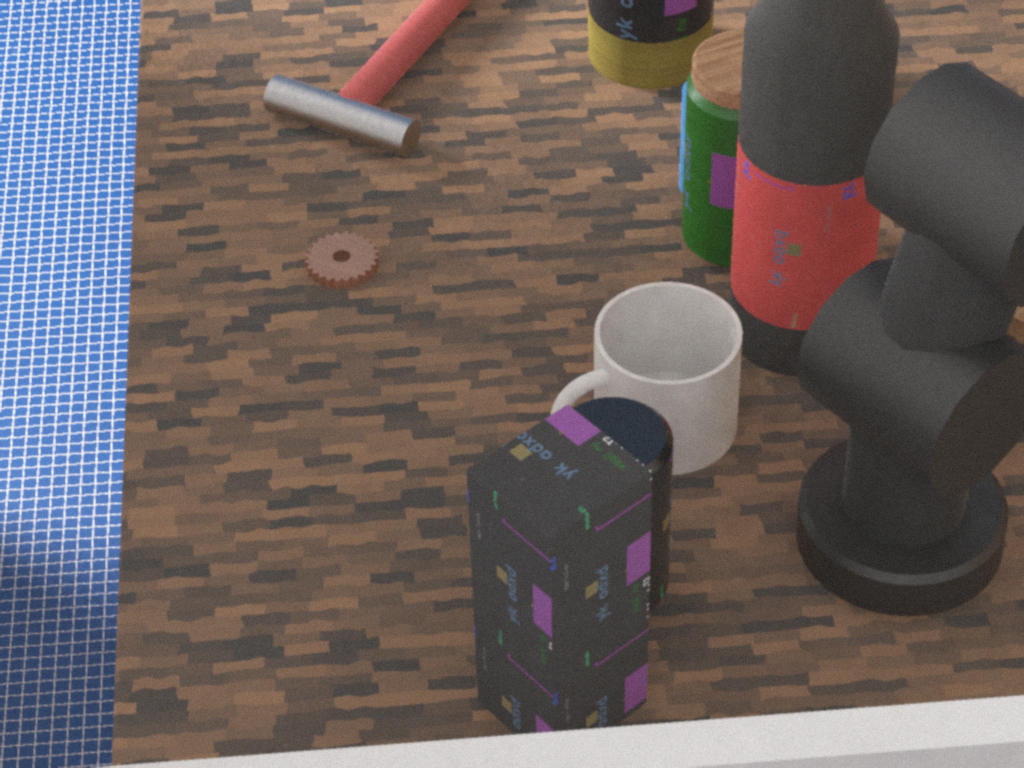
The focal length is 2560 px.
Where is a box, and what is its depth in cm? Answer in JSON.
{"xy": [560, 577], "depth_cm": 126.9}
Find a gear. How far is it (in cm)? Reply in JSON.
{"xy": [347, 270], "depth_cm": 164.9}
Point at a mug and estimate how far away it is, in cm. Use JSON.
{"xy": [670, 350], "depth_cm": 157.0}
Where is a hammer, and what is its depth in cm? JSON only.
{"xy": [368, 87], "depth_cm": 175.8}
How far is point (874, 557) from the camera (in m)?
1.432
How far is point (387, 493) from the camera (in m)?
1.521
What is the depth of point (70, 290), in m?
2.734
